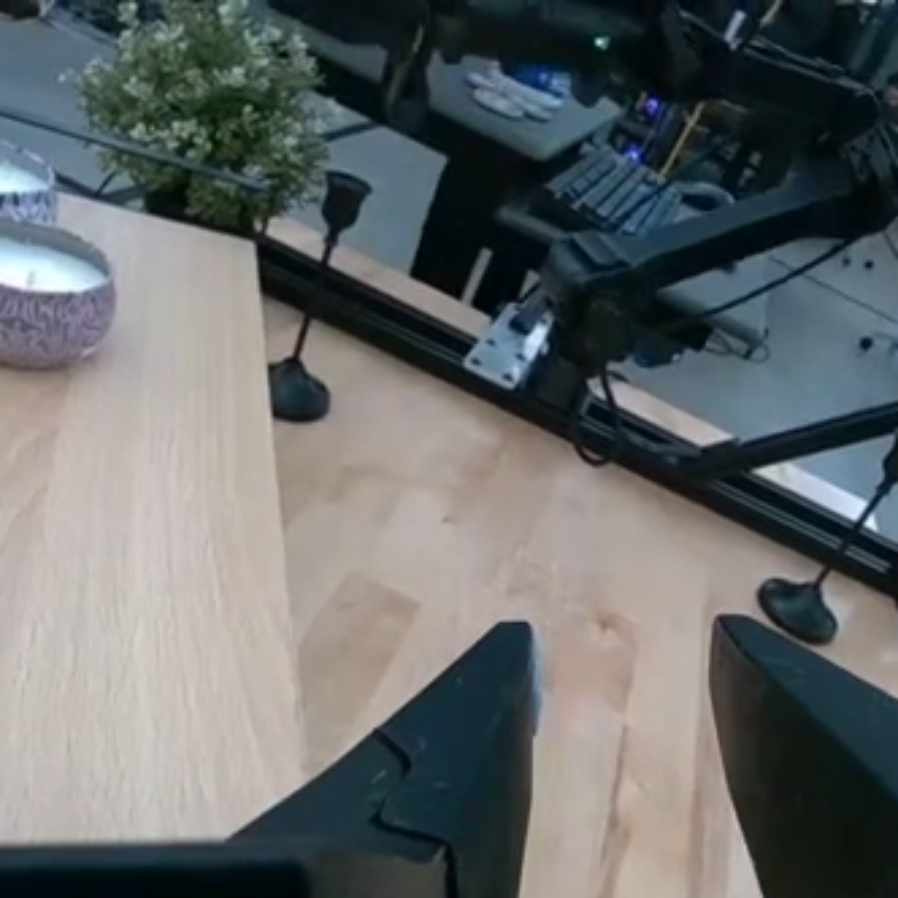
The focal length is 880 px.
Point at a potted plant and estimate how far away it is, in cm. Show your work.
Position in the image: (198, 90)
Endpoints: (87, 116), (325, 116)
Size in the image = 325 - 87 = 238 px
Real size ≈ 16.2 cm
Distance = focal length × real size / size in the image = 880 × 16.2 / 238 = 59.9 cm
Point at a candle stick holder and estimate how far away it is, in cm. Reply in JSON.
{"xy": [296, 388], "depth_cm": 64.9}
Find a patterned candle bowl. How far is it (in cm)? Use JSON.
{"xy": [20, 279], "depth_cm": 32.0}
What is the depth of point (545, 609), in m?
0.575
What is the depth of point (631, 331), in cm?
75.9
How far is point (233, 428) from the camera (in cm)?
34.8
